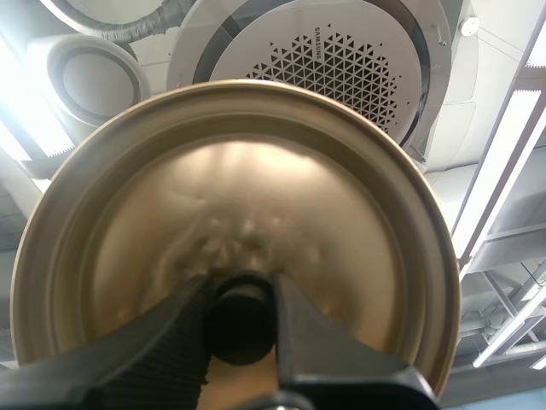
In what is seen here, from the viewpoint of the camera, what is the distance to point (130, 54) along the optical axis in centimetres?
103.3

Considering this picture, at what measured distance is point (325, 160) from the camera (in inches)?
5.49

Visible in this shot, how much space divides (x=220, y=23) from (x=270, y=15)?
0.444 feet

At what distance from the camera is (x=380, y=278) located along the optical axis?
141mm

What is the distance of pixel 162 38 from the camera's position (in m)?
1.036

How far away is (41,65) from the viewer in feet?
3.324

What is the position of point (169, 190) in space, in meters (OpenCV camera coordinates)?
(-0.046, -0.006, 0.138)

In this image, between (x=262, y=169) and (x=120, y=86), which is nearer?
(x=262, y=169)

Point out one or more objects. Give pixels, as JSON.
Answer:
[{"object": "gold lid", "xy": [231, 196]}]

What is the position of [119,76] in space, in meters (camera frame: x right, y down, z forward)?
(-0.491, -0.394, 1.015)

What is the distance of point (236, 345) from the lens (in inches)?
4.63

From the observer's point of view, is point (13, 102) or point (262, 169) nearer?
point (262, 169)

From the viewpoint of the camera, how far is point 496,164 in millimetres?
1066

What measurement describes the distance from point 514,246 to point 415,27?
1.173 metres

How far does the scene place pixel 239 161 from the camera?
0.454 ft

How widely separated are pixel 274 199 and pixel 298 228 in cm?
1.6

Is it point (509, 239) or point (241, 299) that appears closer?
point (241, 299)

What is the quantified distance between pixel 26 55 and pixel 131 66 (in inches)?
12.78
